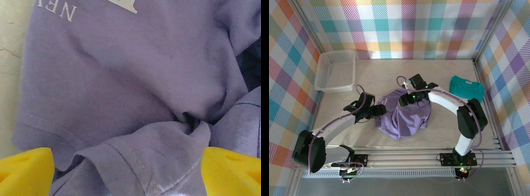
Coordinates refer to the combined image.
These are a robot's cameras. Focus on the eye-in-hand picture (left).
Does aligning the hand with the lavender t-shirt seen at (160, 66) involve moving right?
Yes
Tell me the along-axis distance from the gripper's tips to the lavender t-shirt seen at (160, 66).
7.4 cm
